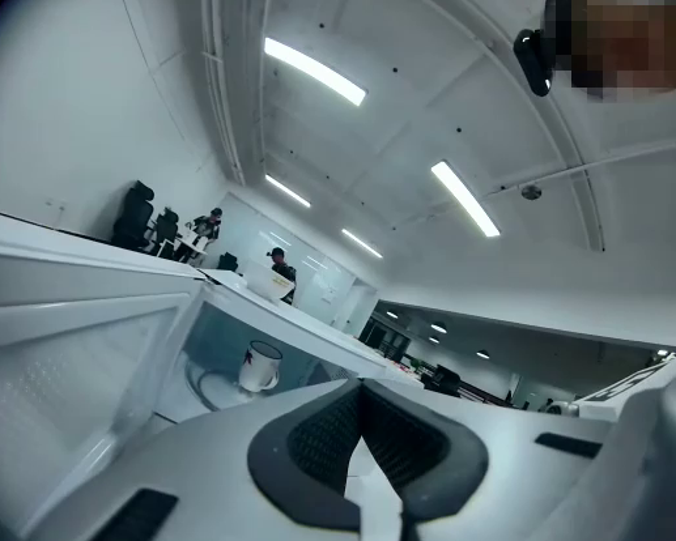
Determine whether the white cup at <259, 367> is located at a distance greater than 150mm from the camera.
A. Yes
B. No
A
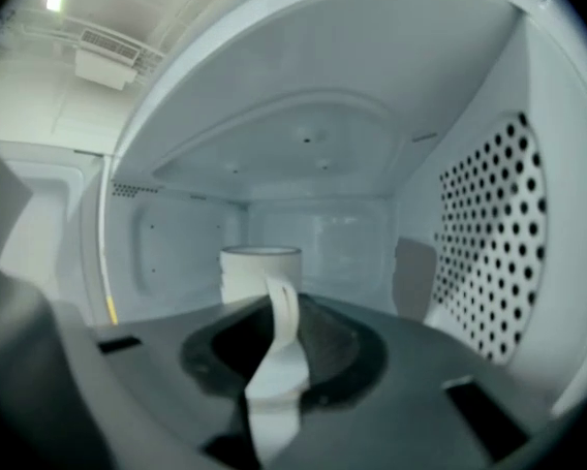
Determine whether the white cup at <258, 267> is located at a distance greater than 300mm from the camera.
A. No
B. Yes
A
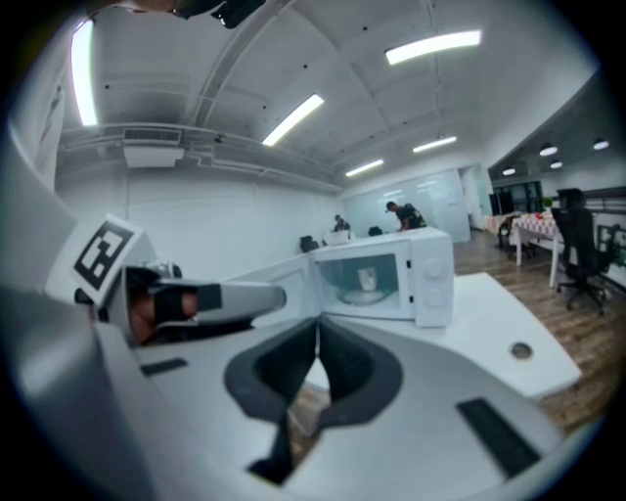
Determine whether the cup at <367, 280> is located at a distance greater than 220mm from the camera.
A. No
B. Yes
B
